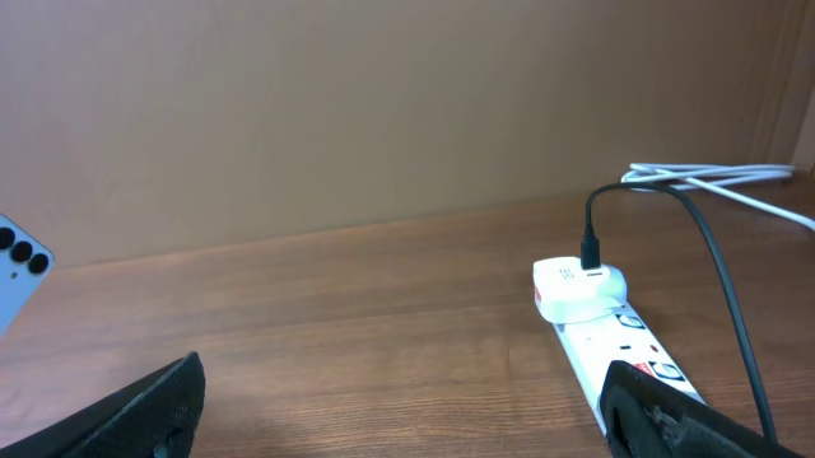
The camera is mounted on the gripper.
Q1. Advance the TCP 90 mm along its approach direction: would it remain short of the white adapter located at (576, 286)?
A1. yes

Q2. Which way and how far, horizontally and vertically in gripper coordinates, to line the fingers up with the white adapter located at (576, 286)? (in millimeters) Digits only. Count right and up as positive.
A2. (134, -105)

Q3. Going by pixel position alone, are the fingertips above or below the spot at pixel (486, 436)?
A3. above

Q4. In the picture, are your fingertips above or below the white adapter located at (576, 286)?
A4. below

